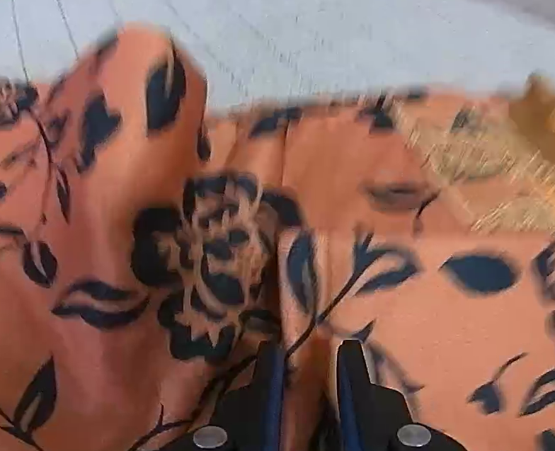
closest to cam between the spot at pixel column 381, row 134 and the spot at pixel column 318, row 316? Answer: spot at pixel column 318, row 316
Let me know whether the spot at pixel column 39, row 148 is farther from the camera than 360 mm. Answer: no
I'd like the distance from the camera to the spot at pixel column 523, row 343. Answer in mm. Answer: 128
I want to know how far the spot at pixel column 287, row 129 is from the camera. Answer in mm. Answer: 181
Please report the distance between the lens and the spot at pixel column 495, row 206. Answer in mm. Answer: 167
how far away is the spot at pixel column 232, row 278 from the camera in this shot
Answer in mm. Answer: 133
